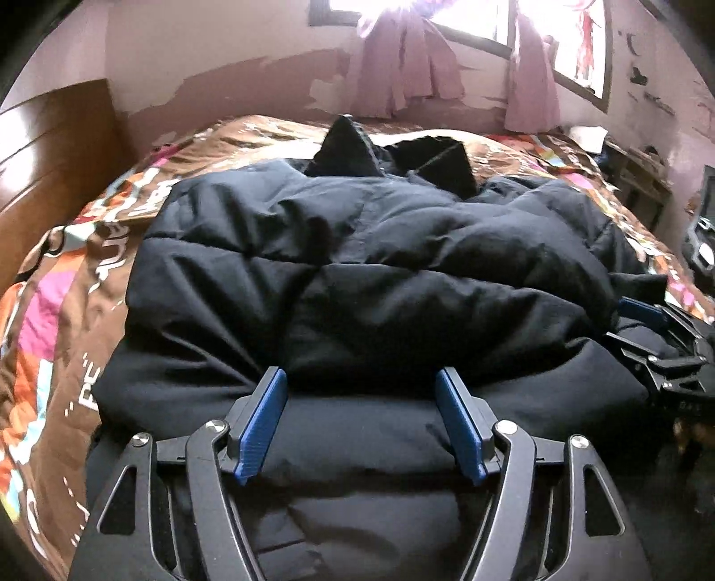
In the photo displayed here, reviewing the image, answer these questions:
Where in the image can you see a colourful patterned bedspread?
(57, 321)

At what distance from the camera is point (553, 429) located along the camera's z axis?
9.0cm

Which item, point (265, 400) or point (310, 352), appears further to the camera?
point (310, 352)

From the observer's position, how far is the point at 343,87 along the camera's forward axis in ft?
2.738

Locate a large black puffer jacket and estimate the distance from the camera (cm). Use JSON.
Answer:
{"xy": [357, 267], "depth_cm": 12.9}

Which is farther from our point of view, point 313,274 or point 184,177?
point 184,177

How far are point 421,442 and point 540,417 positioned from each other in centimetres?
5.6

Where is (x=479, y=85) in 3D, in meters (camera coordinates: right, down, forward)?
(0.539, -0.968, 0.856)

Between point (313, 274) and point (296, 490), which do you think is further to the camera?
point (313, 274)

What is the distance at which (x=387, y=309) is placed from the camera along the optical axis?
0.409 feet

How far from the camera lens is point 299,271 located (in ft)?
0.433

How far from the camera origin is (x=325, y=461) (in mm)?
94

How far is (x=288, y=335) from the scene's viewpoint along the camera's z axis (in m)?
0.130

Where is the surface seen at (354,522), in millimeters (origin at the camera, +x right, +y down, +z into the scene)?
(-2, 81, 76)

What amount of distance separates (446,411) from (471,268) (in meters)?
0.071

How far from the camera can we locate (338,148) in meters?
0.283

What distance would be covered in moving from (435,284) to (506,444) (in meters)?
0.081

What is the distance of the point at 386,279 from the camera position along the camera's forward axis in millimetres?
128

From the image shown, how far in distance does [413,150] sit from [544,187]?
198mm
